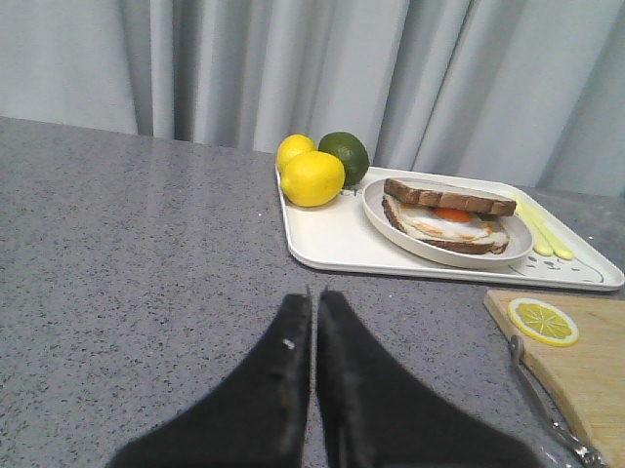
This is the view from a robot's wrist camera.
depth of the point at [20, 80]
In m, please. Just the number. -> 0.639
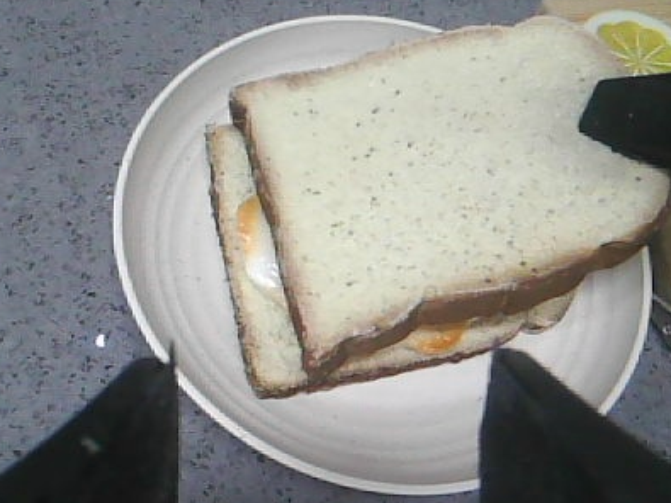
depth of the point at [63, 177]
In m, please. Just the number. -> 0.318
